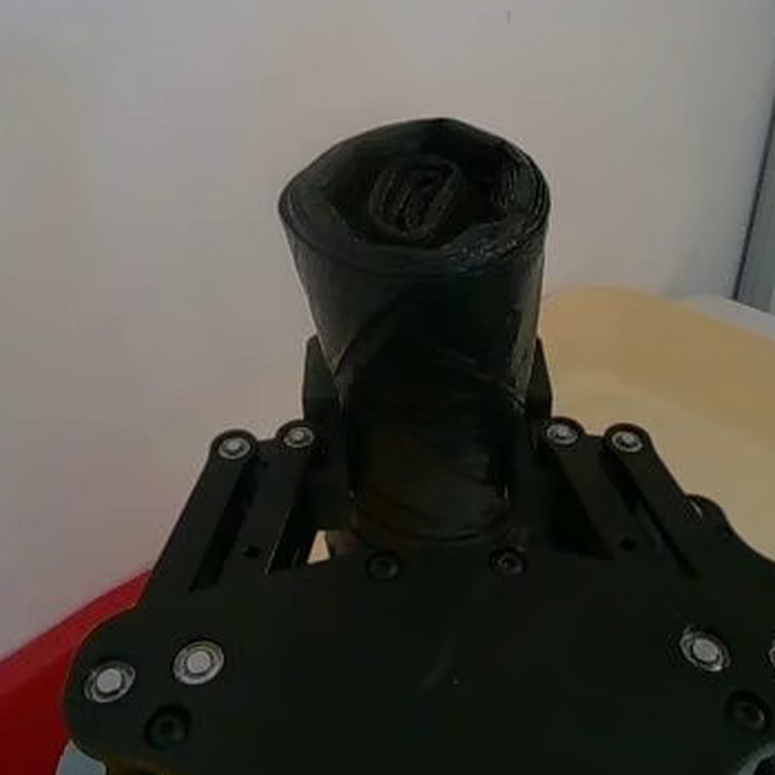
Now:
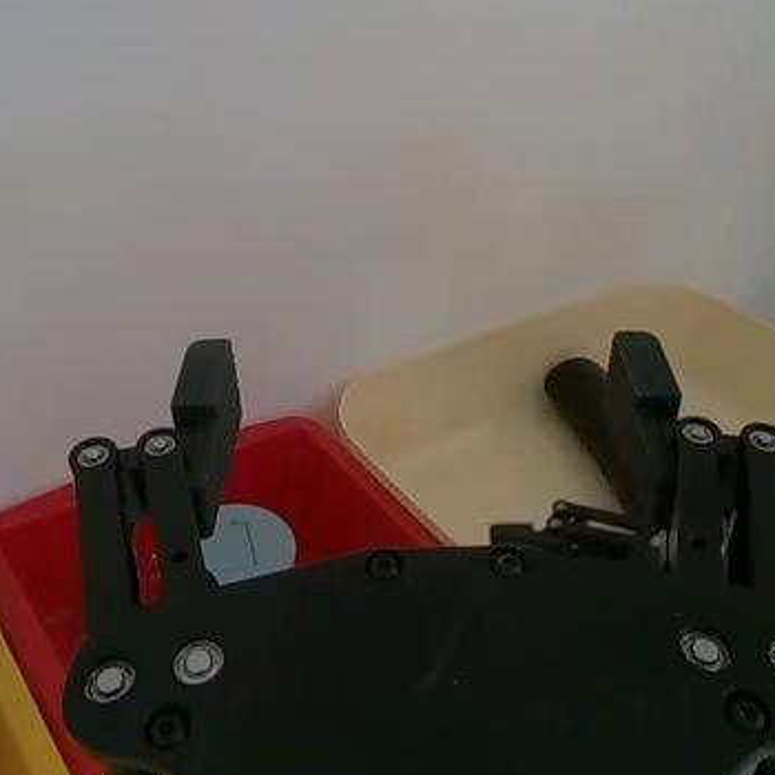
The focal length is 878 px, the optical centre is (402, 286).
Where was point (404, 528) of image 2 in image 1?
hidden
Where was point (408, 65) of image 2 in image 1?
[239, 131]
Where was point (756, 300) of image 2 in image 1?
[687, 275]
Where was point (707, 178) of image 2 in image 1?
[614, 167]
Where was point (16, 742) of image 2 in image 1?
out of view
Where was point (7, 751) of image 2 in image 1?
out of view
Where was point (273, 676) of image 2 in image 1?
on the gripper
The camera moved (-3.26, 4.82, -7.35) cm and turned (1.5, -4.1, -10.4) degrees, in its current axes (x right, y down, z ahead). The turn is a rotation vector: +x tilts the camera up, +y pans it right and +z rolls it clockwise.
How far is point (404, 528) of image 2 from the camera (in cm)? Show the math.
Match in image 1: hidden, so can't triangulate
Depth by eye ≈ 41.2 cm
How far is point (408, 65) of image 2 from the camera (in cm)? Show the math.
Match in image 1: (239, 131)
Lens distortion: small
Without the rotation = (239, 131) rotated by (-1.5, 4.1, 10.4) degrees = (332, 135)
Disparity in x = 332 - 408 = -76 px
Pixels from centre = 332 - 402 = -70 px
Depth = (focal length × move right - pixels from centre × move ahead) / disparity = (878 × (-3.26) - (-70) × (-7.35)) / (-76) = (-2862.28 - 514.5) / (-76) = -3376.78 / (-76) = 44.4 cm
